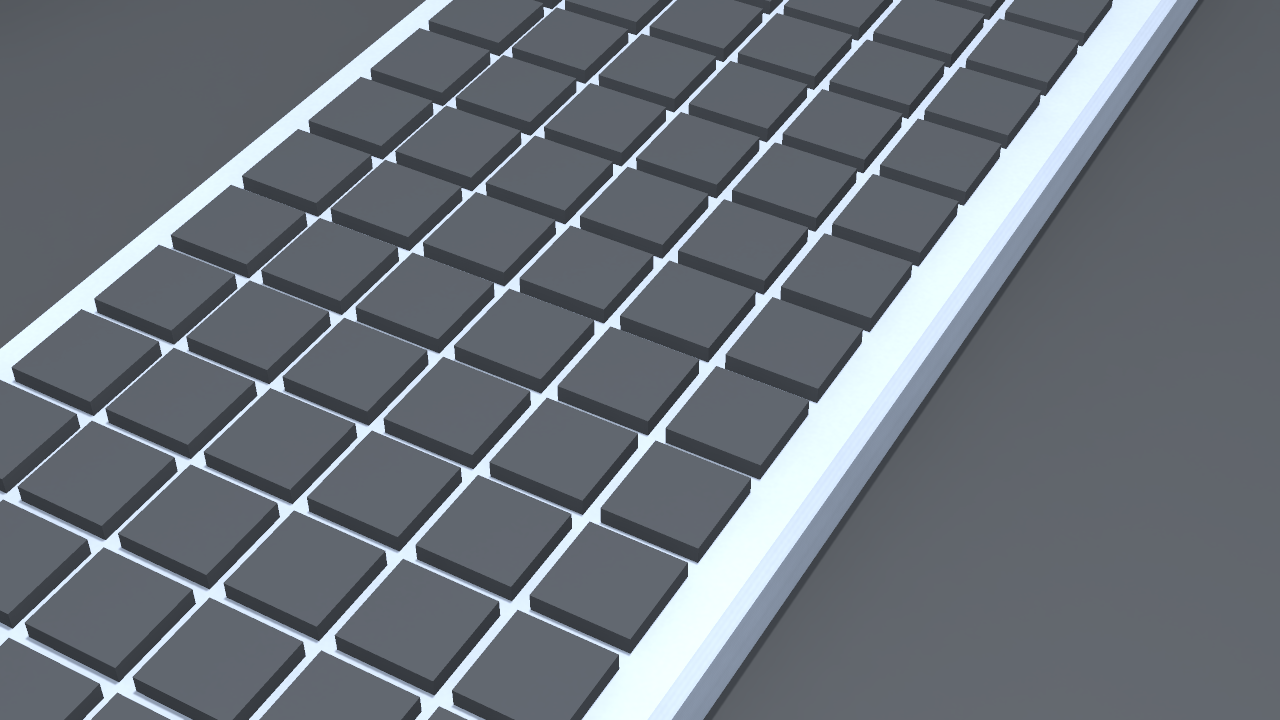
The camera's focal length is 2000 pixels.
From where this photo was taken, how far away is point x=690, y=257 in cm? Roughly is fine. 33 centimeters
What is the direct line distance between point x=242, y=662 and point x=84, y=263 in cm? Roughly is fine. 12 centimeters
Measure how far point x=690, y=257 and point x=930, y=160 are from each other. Give it in cm. Roughly is fine. 5 centimeters
Compute the depth of point x=930, y=160 in camera coordinates. Give it in cm. Roughly is fine. 35 centimeters
Need depth of point x=242, y=662 from the camera. Give it in cm. Roughly is fine. 27 centimeters
Looking at this photo, what's the depth of point x=439, y=327 in cm? Roughly is fine. 32 centimeters
For this image, determine the depth of point x=1017, y=158. Give it in cm. Roughly is fine. 35 centimeters
